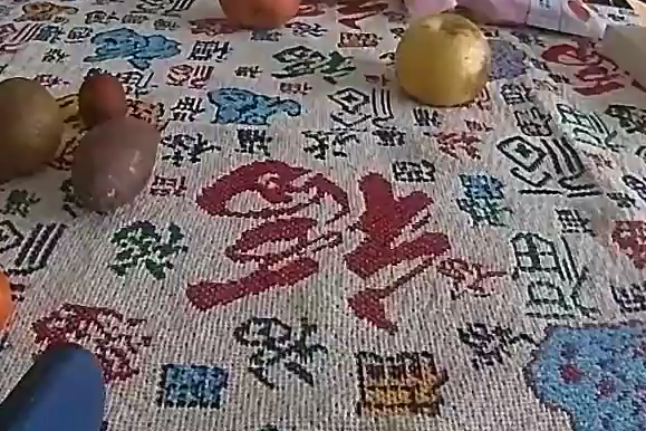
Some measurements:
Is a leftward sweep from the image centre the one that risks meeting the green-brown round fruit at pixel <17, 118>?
yes
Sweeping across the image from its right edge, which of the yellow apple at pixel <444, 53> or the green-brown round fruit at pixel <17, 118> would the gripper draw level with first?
the yellow apple
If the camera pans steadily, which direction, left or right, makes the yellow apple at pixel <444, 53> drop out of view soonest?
left
